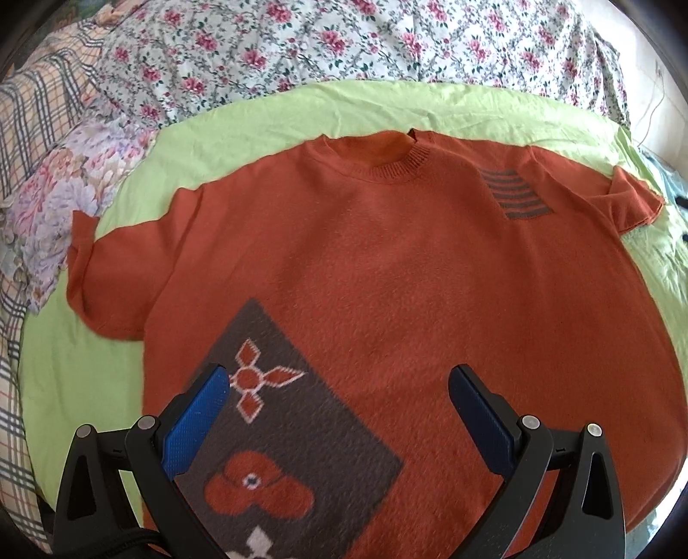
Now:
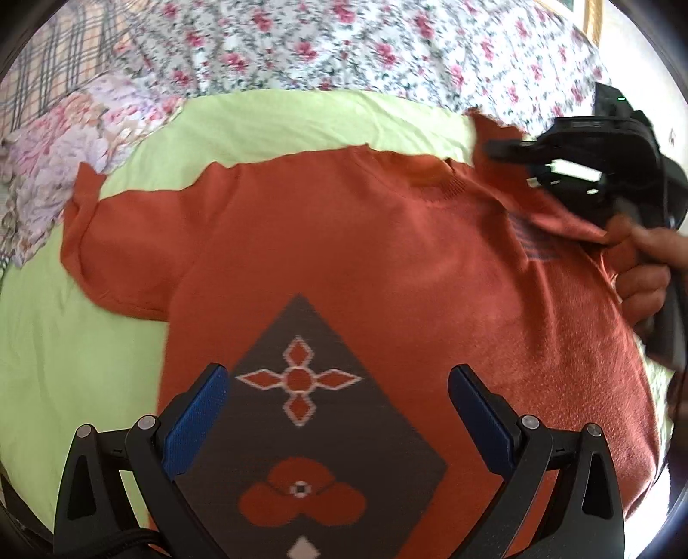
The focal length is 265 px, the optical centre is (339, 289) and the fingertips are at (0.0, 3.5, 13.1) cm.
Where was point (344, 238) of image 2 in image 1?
[295, 235]
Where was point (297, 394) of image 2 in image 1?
[247, 392]
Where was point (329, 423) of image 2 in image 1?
[276, 419]
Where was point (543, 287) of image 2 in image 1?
[529, 247]
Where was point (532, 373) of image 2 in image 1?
[517, 349]
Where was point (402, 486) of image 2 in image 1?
[349, 481]
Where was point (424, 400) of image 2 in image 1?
[373, 391]
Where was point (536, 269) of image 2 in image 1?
[520, 229]
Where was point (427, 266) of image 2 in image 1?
[383, 248]
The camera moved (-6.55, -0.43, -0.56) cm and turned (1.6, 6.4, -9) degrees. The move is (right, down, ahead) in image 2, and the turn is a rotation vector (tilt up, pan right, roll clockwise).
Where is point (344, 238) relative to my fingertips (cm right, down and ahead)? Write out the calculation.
Same point in image 1: (295, 235)
Lens distortion: small
Corrected for the turn = (295, 235) rotated by (-1.6, -6.4, 9) degrees = (273, 233)
Shift in x = 273 - 344 = -71 px
Pixels from centre = 273 - 339 = -66 px
Depth = (focal length * move right - pixels from centre * move ahead) / shift = (265 * (-6.55) - (-66) * (-0.56)) / (-71) = (-1735.75 - 36.96) / (-71) = -1772.71 / (-71) = 25.0 cm
Right of the camera = (x - centre x) * depth / focal length = (344 - 339) * 25.0 / 265 = 0.5 cm
Down from the camera = (y - centre y) * depth / focal length = (238 - 289) * 25.0 / 265 = -4.8 cm
From the fingertips = (right, down, depth) - fingertips = (0.5, -4.8, 25.0) - (0.0, 3.5, 13.1) = (0.5, -8.3, 11.9) cm
Is that point where the fingertips would close? no
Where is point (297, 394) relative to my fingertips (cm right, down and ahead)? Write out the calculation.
Same point in image 1: (247, 392)
Lens distortion: too large to triangulate
Depth by eye: about 16.2 cm
Right of the camera: about -2.8 cm
Down from the camera: about 6.9 cm
From the fingertips = (right, down, depth) - fingertips = (-2.8, 6.9, 16.2) - (0.0, 3.5, 13.1) = (-2.8, 3.4, 3.1) cm
Is that point where the fingertips would close? no
